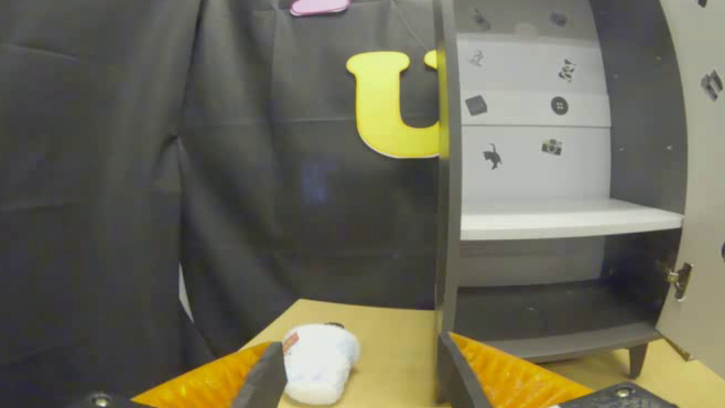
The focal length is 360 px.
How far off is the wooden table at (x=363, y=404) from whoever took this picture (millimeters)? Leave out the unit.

529

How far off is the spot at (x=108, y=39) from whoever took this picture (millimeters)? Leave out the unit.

667

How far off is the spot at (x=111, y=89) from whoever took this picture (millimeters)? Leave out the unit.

718

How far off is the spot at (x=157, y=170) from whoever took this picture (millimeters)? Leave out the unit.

902

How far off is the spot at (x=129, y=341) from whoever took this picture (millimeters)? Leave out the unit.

772

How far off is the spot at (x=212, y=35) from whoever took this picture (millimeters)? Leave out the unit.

933

